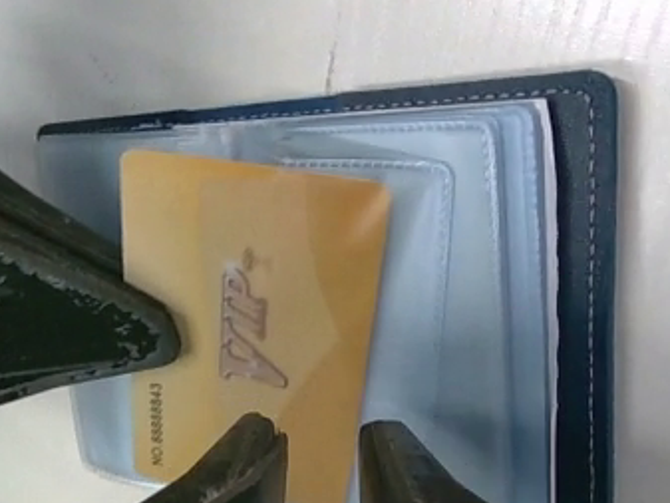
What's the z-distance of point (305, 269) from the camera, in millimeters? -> I'd estimate 161 mm.
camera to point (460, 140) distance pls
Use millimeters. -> Roughly 145 mm.
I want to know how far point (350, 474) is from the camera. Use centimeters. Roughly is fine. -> 17 cm, roughly.
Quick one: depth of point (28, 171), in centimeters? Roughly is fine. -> Around 23 cm.
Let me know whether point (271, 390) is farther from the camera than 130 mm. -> Yes.
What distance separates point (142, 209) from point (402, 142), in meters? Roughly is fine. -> Estimated: 0.05 m.
